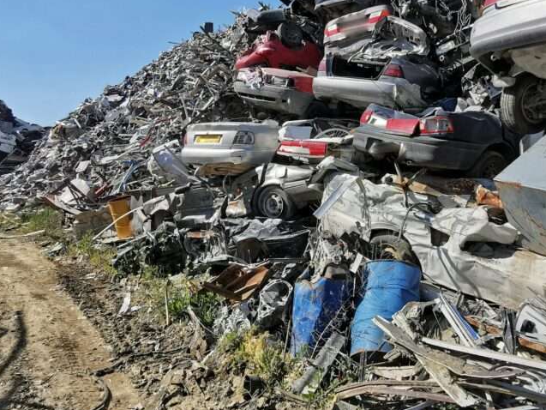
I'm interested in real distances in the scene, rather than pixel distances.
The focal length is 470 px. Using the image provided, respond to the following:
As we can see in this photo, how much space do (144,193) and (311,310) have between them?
201 inches

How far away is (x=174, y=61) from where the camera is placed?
597 inches

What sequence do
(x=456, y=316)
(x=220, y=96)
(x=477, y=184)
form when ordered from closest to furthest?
(x=456, y=316) < (x=477, y=184) < (x=220, y=96)

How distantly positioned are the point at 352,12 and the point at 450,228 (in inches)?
242

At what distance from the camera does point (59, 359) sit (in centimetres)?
462

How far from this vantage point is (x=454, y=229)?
3.78 metres

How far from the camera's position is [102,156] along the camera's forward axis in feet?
42.1

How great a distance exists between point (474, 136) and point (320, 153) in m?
1.82

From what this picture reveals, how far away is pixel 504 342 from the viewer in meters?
2.92

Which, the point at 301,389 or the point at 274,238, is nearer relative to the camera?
the point at 301,389

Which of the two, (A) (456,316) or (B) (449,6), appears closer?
(A) (456,316)

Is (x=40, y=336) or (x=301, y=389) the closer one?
(x=301, y=389)

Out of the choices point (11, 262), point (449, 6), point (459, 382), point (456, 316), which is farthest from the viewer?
point (11, 262)

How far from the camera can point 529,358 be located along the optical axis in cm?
264

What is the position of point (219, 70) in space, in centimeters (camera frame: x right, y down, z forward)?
(-125, -318, 1095)

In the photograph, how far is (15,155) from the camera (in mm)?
21671

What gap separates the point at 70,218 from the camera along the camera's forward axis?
34.3ft

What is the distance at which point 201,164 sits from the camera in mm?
6425

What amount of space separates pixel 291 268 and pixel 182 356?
1.30 metres

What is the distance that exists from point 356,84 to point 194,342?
395 centimetres

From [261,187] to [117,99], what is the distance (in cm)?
1279

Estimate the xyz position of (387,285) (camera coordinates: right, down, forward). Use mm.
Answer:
(871, 602, 3529)

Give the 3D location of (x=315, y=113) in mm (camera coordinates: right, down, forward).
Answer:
(743, -1602, 8018)
